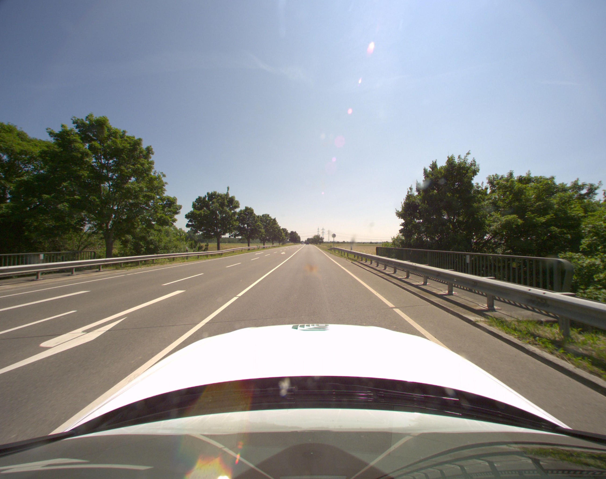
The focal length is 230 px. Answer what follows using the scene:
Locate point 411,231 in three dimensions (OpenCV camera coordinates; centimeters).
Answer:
(935, -58, 2032)

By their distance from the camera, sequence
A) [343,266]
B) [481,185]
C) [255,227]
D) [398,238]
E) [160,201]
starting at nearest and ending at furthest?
[343,266] → [160,201] → [481,185] → [398,238] → [255,227]

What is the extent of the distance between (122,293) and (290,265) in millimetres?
8999

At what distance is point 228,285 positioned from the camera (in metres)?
7.86

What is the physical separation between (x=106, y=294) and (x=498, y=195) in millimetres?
23095

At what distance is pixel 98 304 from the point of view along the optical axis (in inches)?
226

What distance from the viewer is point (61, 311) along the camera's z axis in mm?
5105

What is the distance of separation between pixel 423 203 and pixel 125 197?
70.2 feet

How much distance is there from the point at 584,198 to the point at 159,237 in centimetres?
3341

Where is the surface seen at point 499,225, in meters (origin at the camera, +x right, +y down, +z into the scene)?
(11.71, -0.79, 13.82)

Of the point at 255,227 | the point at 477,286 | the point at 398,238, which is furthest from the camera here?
the point at 255,227

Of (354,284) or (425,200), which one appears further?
(425,200)

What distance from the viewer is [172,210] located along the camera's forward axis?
17305 millimetres

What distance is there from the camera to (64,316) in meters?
4.77

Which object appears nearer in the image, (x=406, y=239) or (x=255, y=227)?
(x=406, y=239)

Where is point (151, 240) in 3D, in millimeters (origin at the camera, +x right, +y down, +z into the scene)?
(-12888, 185, 18720)

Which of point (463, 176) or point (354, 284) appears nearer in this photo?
point (354, 284)

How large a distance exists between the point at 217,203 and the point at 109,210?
15.1 meters

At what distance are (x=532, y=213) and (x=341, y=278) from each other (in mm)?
11979

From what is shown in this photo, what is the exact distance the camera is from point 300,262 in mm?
16381

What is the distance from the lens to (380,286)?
7.21 meters

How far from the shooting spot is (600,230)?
24.2 ft

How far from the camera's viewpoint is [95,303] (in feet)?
18.9
